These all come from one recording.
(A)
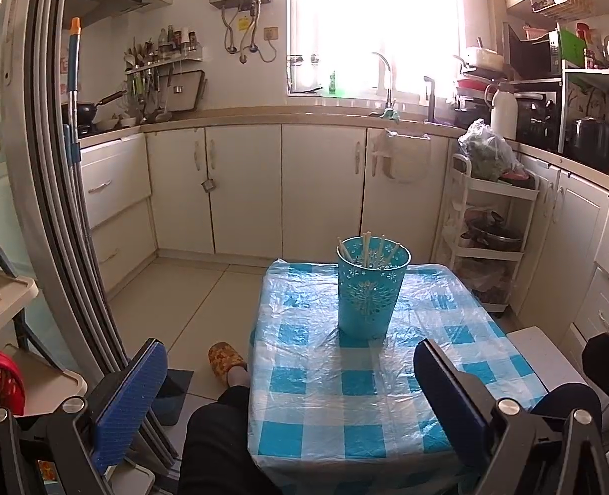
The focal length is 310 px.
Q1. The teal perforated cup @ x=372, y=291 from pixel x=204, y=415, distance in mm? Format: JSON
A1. {"answer_mm": 326}

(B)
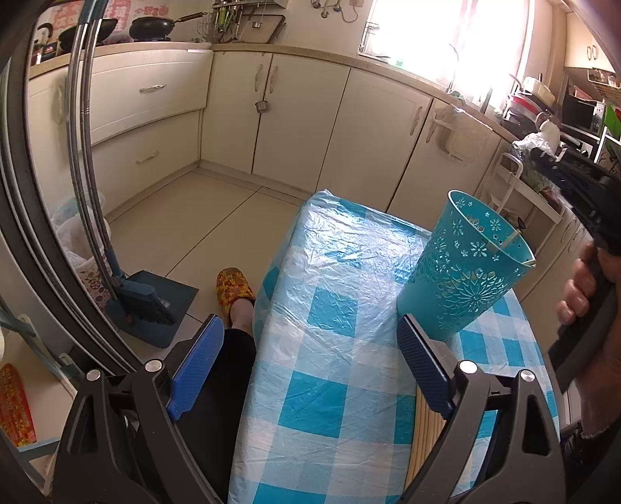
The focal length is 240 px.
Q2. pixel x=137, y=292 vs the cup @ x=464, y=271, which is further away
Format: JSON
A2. {"answer": "pixel x=137, y=292"}

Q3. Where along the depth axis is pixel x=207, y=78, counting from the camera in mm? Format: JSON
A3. {"answer_mm": 904}

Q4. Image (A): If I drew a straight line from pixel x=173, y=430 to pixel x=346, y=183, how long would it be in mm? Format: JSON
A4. {"answer_mm": 1158}

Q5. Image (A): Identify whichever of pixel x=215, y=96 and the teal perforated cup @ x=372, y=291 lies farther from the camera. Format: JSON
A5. {"answer": "pixel x=215, y=96"}

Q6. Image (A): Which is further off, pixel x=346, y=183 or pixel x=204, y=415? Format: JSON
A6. {"answer": "pixel x=346, y=183"}

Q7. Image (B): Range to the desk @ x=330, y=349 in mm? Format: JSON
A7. {"answer_mm": 229}

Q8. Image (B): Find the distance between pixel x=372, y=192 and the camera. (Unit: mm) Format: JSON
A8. {"answer_mm": 1089}

